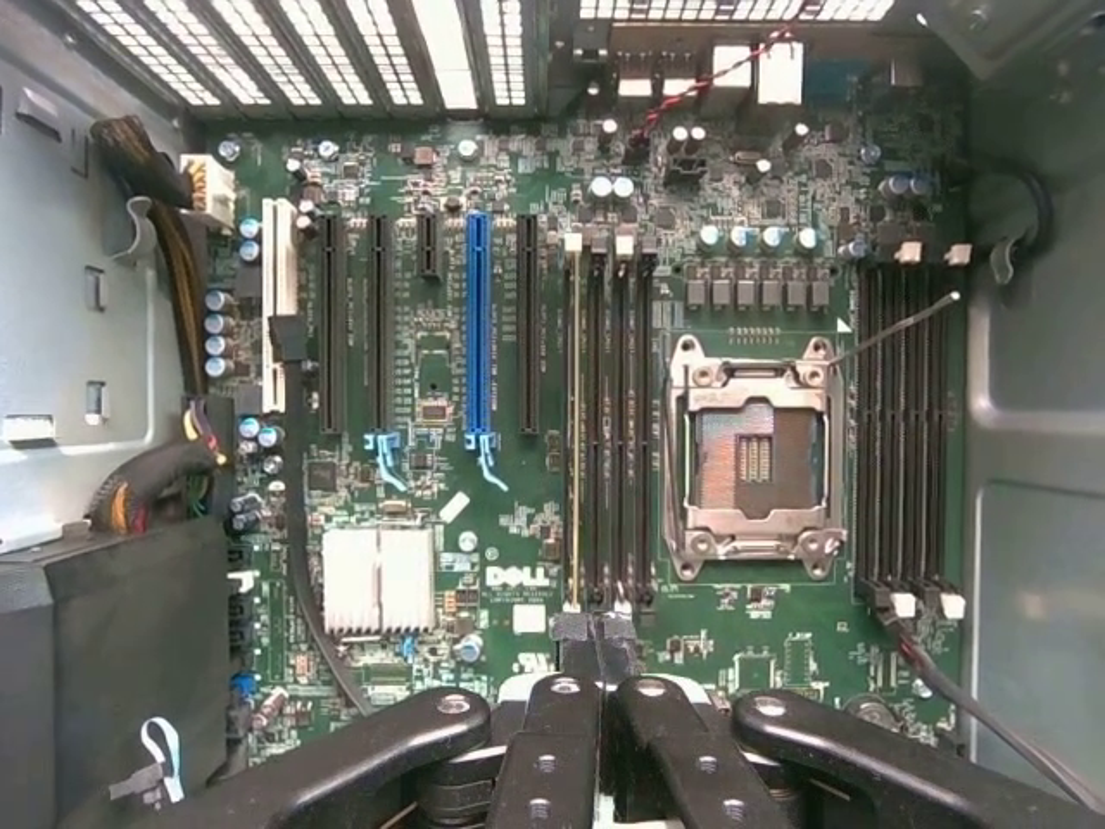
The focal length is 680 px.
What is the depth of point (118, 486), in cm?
21.9
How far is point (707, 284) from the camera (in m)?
0.287
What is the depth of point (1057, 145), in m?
0.243
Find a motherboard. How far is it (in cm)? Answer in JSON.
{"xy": [593, 392], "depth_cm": 28.7}
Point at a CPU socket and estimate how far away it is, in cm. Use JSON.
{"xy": [753, 427], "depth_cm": 28.7}
